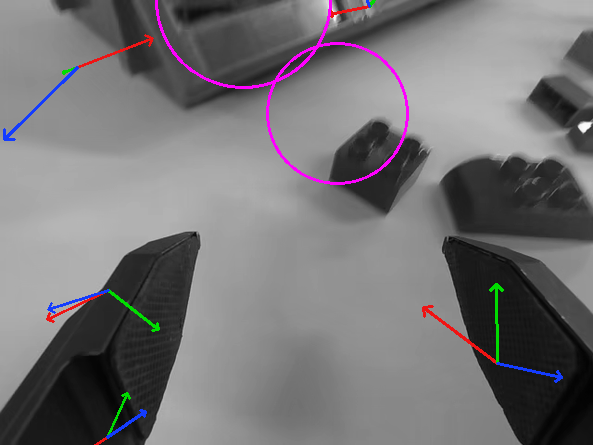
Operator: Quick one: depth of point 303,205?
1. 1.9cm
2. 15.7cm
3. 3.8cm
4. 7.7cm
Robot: 2. 15.7cm
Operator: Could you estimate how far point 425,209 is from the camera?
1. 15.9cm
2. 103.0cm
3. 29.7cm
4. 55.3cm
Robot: 1. 15.9cm
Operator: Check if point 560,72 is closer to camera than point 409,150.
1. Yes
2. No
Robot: 2. No
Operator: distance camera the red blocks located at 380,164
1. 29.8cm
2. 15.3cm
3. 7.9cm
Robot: 2. 15.3cm
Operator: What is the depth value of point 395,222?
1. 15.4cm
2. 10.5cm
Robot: 1. 15.4cm
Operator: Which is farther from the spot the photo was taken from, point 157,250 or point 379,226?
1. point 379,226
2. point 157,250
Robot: 1. point 379,226
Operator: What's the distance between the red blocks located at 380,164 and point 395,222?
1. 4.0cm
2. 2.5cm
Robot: 2. 2.5cm
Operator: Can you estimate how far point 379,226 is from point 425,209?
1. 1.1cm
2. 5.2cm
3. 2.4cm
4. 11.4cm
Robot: 3. 2.4cm
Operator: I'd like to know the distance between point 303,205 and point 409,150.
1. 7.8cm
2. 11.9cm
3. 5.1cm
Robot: 3. 5.1cm
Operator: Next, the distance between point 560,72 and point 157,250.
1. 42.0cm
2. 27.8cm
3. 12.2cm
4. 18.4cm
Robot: 2. 27.8cm
